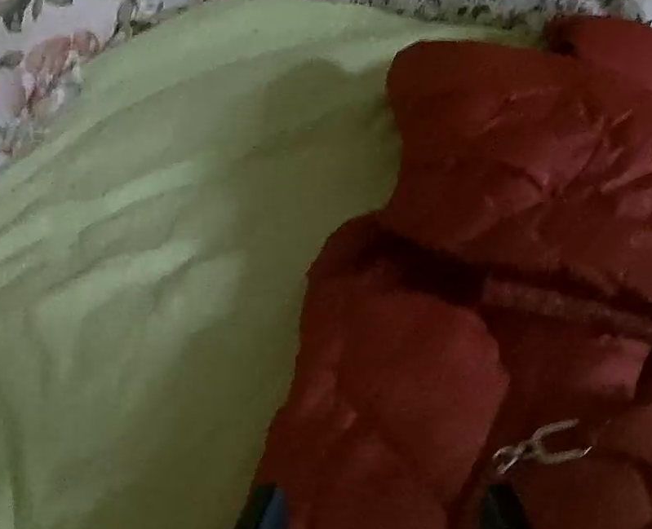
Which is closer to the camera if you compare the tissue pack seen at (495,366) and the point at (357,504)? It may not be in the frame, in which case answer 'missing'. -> missing
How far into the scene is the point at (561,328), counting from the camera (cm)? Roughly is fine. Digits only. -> 21
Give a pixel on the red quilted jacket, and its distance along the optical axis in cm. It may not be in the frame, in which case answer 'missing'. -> (611,322), 21 cm
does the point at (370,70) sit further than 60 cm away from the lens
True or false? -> False.
